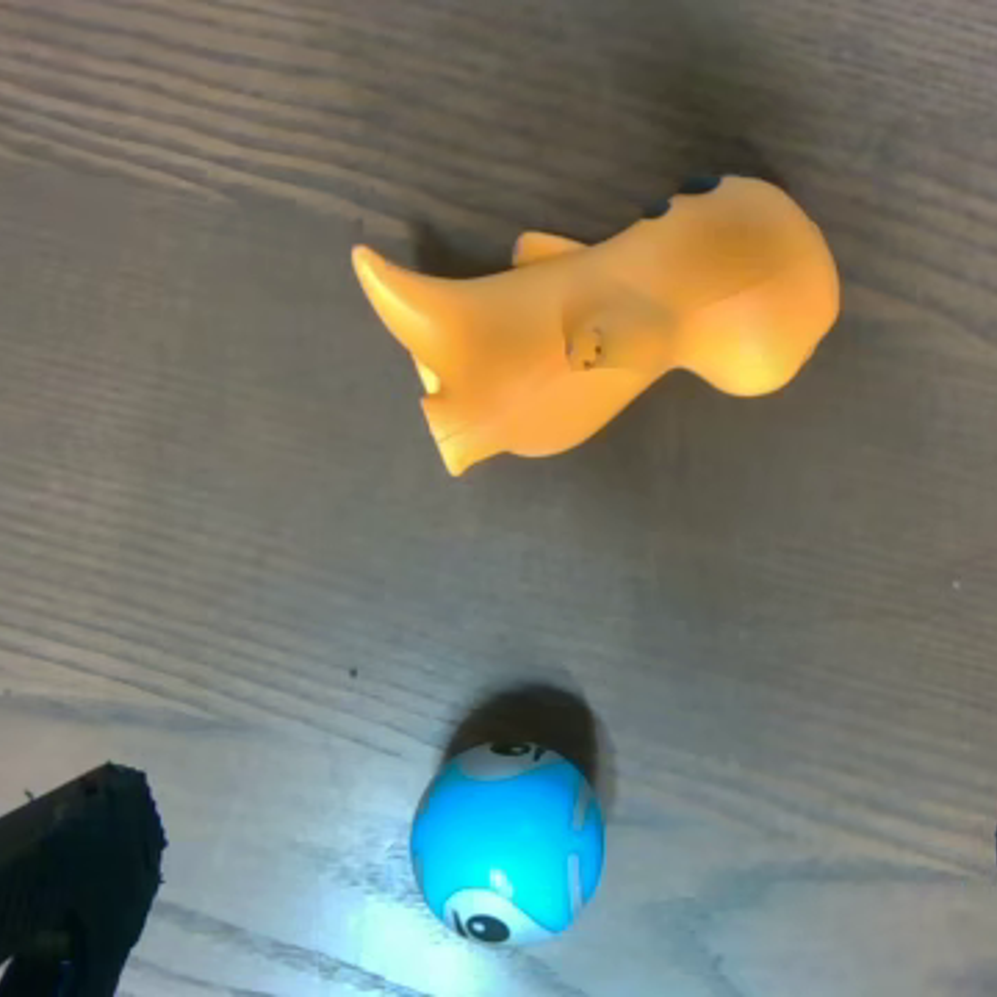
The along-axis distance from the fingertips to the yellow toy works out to 7 in.
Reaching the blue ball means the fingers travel 1 in left, 5 in down and 5 in forward.
